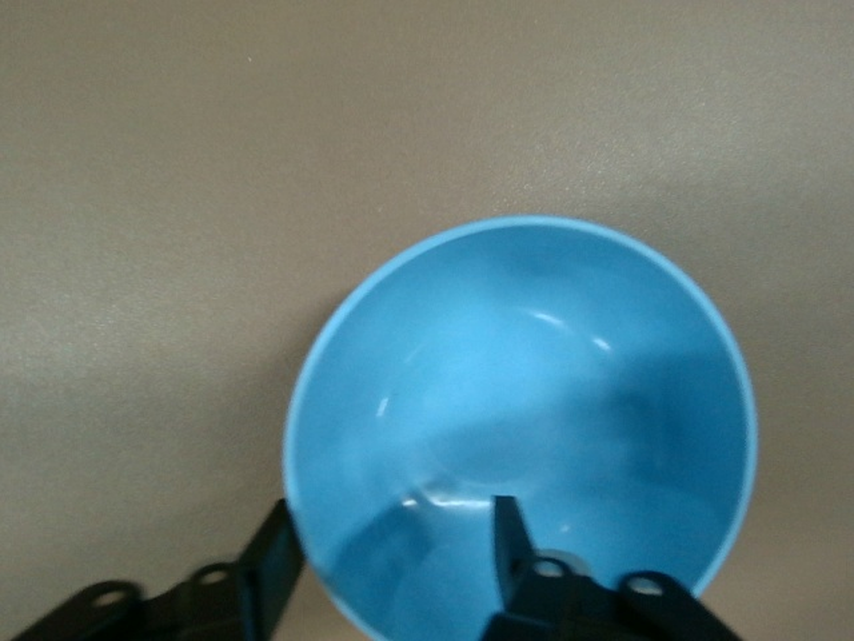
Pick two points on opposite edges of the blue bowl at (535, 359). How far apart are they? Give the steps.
Physical span ≈ 13.0 cm
Edge pixels: (284, 469), (747, 375)
Span in pixels = sqrt((747 - 284)^2 + (469 - 375)^2) = 472 px
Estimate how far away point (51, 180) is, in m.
0.180
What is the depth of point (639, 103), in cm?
19.4
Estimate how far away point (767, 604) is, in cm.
21.1
